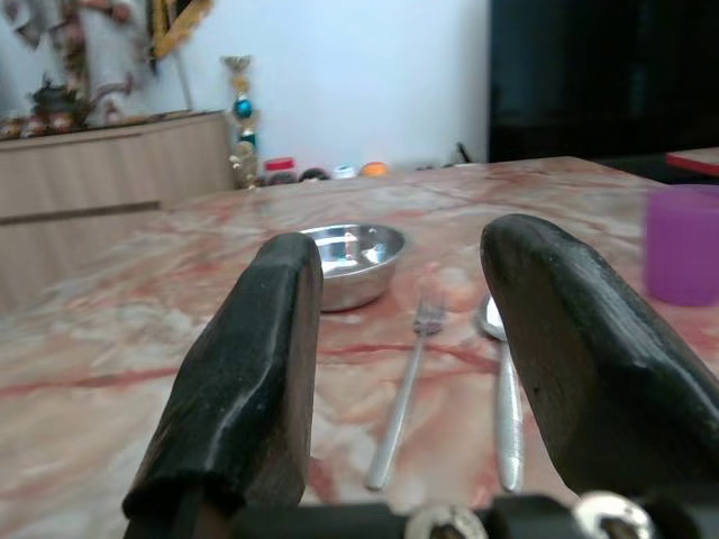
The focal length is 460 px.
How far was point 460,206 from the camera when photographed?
2.378 feet

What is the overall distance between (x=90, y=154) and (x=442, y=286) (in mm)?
930

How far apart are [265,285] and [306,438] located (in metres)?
0.027

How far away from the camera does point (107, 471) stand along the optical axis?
0.861ft

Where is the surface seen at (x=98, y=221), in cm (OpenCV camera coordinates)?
(-63.1, -10.2, 109.6)

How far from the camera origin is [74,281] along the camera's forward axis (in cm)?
58.2

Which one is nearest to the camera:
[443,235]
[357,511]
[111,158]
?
[357,511]

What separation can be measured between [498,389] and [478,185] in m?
0.603

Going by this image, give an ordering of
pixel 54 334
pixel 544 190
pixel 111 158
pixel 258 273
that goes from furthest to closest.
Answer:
pixel 111 158 > pixel 544 190 > pixel 54 334 > pixel 258 273

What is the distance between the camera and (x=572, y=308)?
65 mm

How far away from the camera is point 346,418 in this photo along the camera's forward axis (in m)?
0.280

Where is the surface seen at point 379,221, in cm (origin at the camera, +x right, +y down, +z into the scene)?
(3.0, -6.3, 68.2)

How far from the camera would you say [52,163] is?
40.37 inches

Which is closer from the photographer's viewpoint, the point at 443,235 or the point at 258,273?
the point at 258,273

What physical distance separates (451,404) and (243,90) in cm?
147.4

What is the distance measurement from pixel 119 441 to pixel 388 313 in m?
0.222

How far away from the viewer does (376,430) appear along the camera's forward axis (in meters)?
0.268

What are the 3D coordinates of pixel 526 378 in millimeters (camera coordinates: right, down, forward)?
(32, 22, 86)

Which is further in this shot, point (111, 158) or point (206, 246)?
point (111, 158)

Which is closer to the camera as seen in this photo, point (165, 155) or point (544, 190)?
point (544, 190)

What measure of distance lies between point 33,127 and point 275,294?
1.272 metres

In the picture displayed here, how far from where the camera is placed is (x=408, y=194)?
2.705ft

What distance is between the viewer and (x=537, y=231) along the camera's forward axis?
0.083 metres
